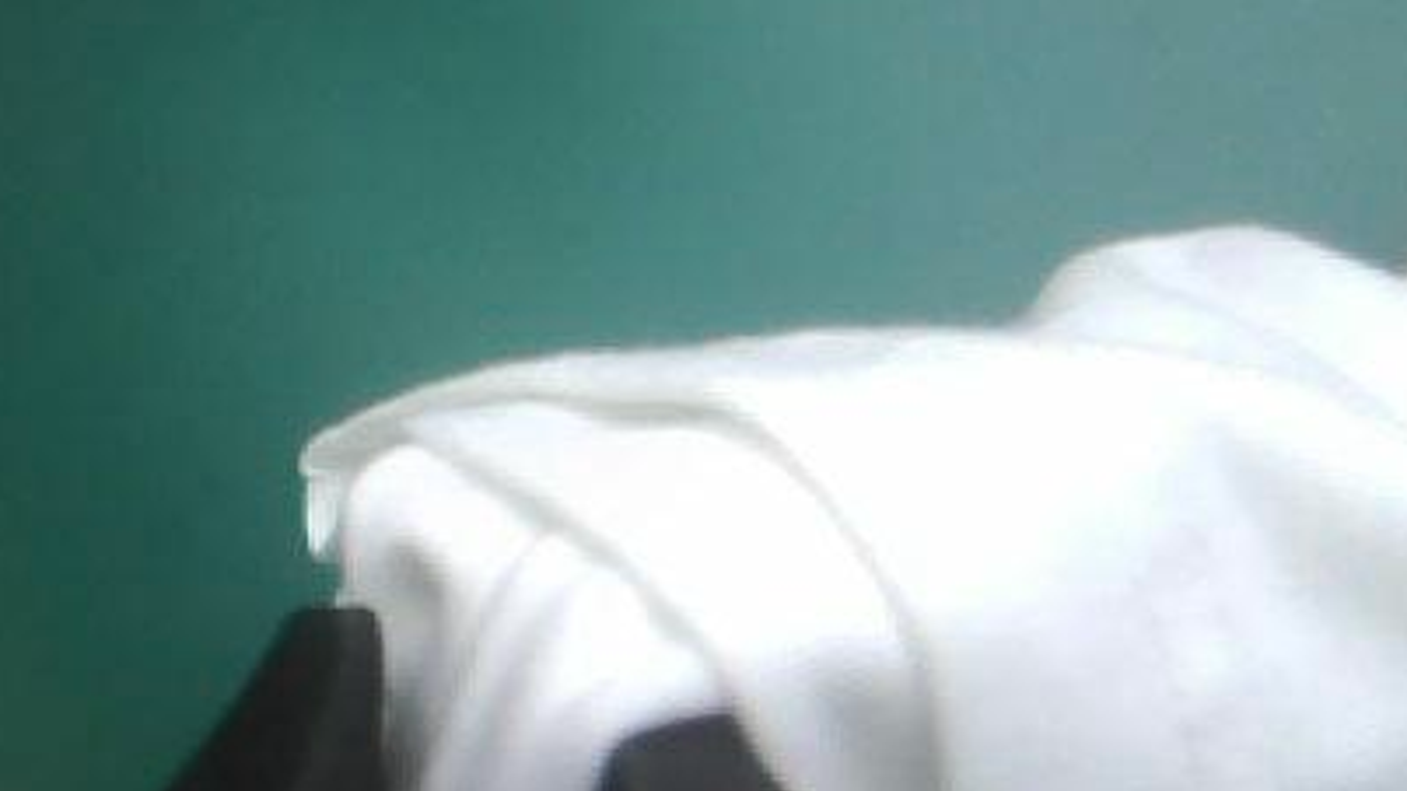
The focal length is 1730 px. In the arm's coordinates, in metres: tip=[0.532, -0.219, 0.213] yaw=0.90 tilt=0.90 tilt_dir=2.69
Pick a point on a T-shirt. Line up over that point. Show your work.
T-shirt: at (831, 568)
Going straight down, the gripper lands at: (487, 728)
Gap right in the picture ~ 0.025 m
Gap up in the picture ~ 0.004 m
Picture right, in the arm's axes = (cos(yaw), sin(yaw)) = (cos(0.90), sin(0.90)) = (0.622, 0.783)
Picture up, in the arm's axes = (-sin(yaw), cos(yaw)) = (-0.783, 0.622)
Move = gap right * picture right + gap up * picture up = 0.025 * (0.622, 0.783) + 0.004 * (-0.783, 0.622) = (0.012, 0.022) m
Target = tip + move = (0.532, -0.219) + (0.012, 0.022) = (0.544, -0.197) m
Length of the move = sqrt(0.012**2 + 0.022**2) = 0.025 m
Lined up already (within 0.02 m)? 0.025 >= 0.02, so no
